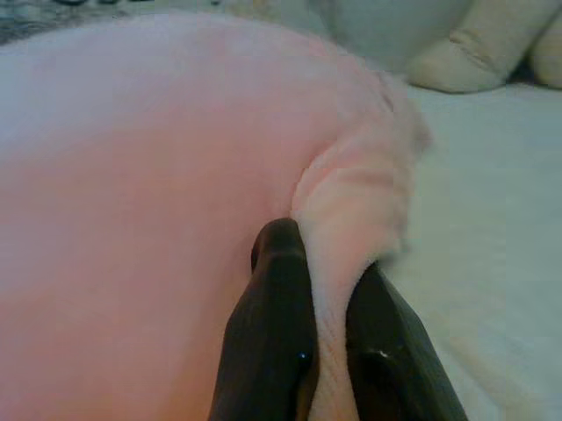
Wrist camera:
> In this picture, how far from the camera is the pink pillow located at x=351, y=202 in millimeters? Roughly is fine.
The camera is 92 millimeters from the pink pillow located at x=351, y=202.
> What's the z-distance of pixel x=363, y=132 from the camera in millimeters? Roughly is fine.
That's 118 millimeters.
> whether pixel x=167, y=284 is farther from the viewer than pixel x=407, y=325
Yes or no?
yes
> In terms of depth, which comes first from the camera: pixel x=198, y=164 or pixel x=327, y=388?
Pixel x=327, y=388, by the look of it.
